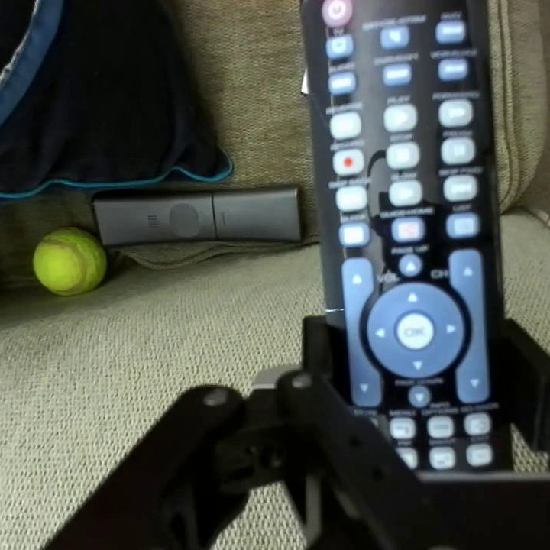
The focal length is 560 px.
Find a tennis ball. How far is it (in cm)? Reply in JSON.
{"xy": [70, 262], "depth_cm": 50.9}
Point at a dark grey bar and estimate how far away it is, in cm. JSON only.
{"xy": [195, 217], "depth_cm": 51.2}
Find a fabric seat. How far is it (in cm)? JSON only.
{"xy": [9, 397], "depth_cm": 34.0}
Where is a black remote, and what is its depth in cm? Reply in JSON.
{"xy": [406, 192], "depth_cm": 14.9}
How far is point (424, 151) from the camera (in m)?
0.147
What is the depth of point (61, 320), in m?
0.410
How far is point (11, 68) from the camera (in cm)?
33.3
